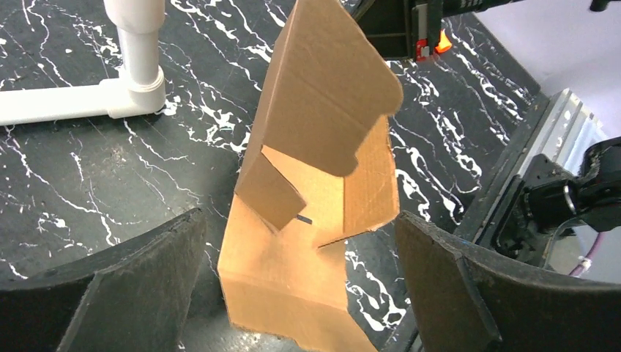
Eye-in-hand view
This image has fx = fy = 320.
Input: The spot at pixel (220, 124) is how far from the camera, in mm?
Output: Around 322 mm
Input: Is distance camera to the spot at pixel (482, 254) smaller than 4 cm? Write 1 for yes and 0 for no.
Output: 0
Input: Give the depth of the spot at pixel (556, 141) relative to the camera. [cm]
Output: Around 52.3 cm
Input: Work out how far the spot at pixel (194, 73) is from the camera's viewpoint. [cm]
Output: Around 33.0 cm
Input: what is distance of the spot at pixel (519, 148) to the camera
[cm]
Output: Around 48.4 cm
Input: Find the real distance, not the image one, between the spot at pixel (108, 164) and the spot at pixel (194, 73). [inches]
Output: Around 4.9 in
